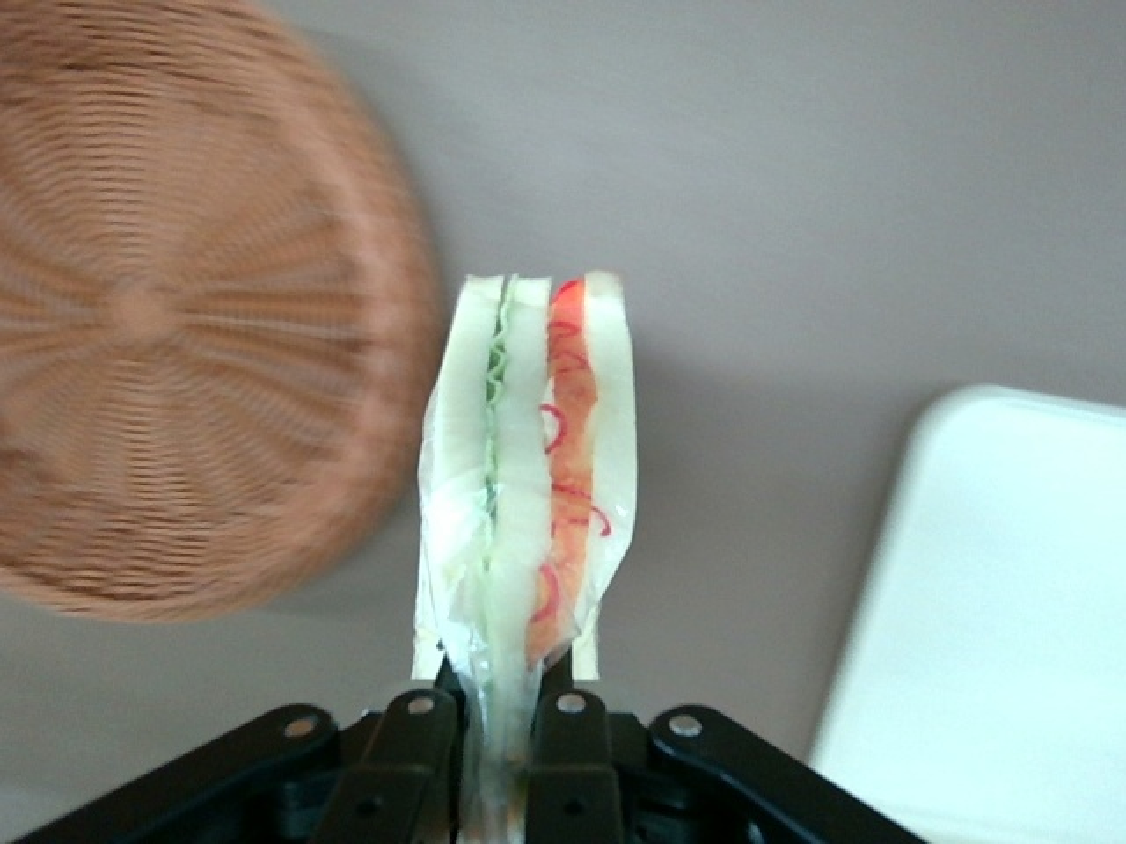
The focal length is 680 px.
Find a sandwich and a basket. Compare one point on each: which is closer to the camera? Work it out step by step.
Sandwich: pixel (528, 475), depth ≈ 15.0 cm
Basket: pixel (159, 301), depth ≈ 32.8 cm
Compare the depths: 15.0 < 32.8
Answer: sandwich
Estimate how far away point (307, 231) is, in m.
0.32
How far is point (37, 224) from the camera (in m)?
0.32
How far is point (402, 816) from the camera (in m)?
0.08
